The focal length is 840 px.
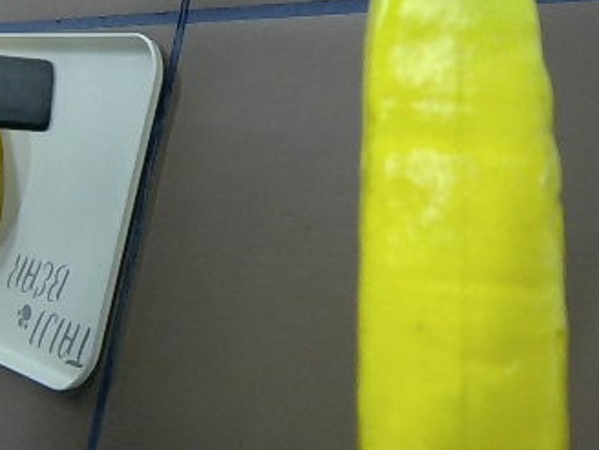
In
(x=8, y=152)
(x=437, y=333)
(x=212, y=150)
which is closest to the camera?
(x=437, y=333)

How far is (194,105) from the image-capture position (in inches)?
23.68

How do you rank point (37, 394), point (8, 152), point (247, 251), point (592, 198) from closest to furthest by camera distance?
point (592, 198) < point (247, 251) < point (37, 394) < point (8, 152)

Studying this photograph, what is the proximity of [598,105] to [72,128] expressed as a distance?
0.439 m

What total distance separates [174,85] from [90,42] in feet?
0.372

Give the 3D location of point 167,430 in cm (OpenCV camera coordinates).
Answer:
(-8.5, 13.4, 56.5)

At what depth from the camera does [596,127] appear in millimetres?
399

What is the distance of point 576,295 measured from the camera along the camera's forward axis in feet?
1.290

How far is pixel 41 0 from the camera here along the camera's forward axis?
763 millimetres

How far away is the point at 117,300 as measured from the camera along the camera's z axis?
62.3 cm

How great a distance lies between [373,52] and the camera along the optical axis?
0.462ft

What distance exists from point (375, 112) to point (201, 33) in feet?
1.620

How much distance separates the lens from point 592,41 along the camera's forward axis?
0.407 metres

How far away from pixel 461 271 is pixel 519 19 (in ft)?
0.142

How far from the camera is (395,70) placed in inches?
5.30

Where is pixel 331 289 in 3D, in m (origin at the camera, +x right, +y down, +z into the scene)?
(0.019, 0.038, 0.493)

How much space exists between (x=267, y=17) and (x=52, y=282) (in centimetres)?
27.2

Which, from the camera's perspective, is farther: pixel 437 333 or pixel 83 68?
pixel 83 68

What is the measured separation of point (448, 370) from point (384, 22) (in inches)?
2.27

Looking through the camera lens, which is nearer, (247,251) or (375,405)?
(375,405)

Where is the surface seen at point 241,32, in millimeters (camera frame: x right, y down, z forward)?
(-39, -132, 581)

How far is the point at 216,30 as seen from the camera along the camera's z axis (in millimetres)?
599

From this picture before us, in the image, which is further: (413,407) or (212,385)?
(212,385)
